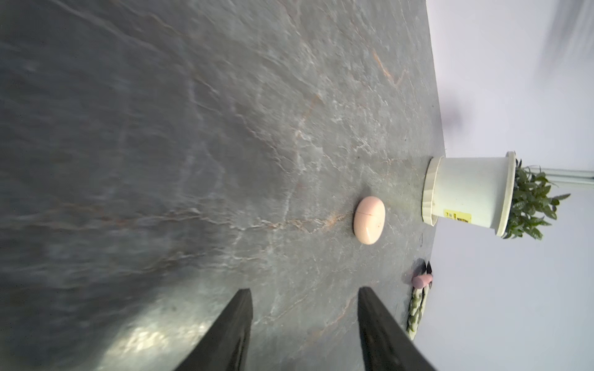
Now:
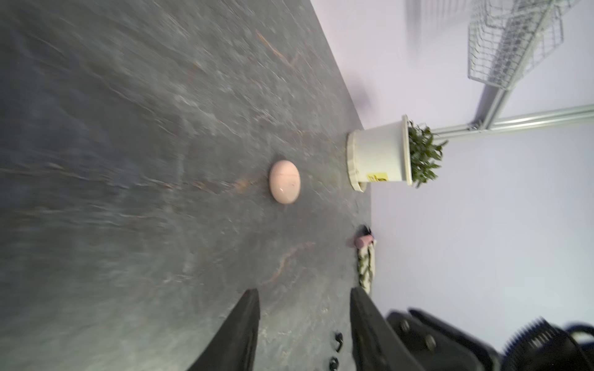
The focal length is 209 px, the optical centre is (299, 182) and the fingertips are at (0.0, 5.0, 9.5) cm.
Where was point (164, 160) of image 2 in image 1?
[275, 199]
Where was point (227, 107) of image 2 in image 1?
[334, 139]
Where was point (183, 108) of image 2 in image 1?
[299, 144]
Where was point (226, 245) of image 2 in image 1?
[308, 285]
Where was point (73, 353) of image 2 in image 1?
out of view
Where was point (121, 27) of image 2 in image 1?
[266, 62]
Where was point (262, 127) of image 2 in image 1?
[358, 158]
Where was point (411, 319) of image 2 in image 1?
out of view
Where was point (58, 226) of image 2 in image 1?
[188, 270]
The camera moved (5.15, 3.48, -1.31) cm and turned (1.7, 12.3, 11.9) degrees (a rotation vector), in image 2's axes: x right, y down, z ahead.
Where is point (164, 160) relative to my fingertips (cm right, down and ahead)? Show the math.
In image 1: (275, 199)
Lens distortion: small
Without the rotation = (275, 199) rotated by (-1.7, -12.3, -11.9) degrees = (233, 216)
Parallax in x = 233 - 164 = 69 px
Pixels from centre = 233 - 299 = -66 px
Depth = (focal length * move right - pixels from centre * move ahead) / parallax = (209 * 5.15 - (-66) * (-1.31)) / 69 = (1076.35 - 86.46) / 69 = 989.89 / 69 = 14.3 cm
Right of the camera = (x - centre x) * depth / focal length = (164 - 299) * 14.3 / 209 = -9.2 cm
Down from the camera = (y - centre y) * depth / focal length = (160 - 182) * 14.3 / 209 = -1.5 cm
From the fingertips = (right, down, depth) - fingertips = (-9.2, -1.5, 14.3) - (0.0, 5.0, 9.5) = (-9.2, -6.5, 4.8) cm
If I closed now, would that point be between the fingertips? no
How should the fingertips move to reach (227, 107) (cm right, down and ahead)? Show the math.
In image 1: (334, 139)
Lens distortion: small
Without the rotation = (334, 139) rotated by (-1.7, -12.3, -11.9) degrees = (280, 144)
Parallax in x = 280 - 227 = 53 px
Pixels from centre = 280 - 299 = -19 px
Depth = (focal length * move right - pixels from centre * move ahead) / parallax = (209 * 5.15 - (-19) * (-1.31)) / 53 = (1076.35 - 24.89) / 53 = 1051.46 / 53 = 19.8 cm
Right of the camera ~ -6.9 cm
Down from the camera ~ -6.7 cm
From the fingertips = (right, down, depth) - fingertips = (-6.9, -6.7, 19.8) - (0.0, 5.0, 9.5) = (-6.9, -11.7, 10.3) cm
If I closed now, would that point be between the fingertips? no
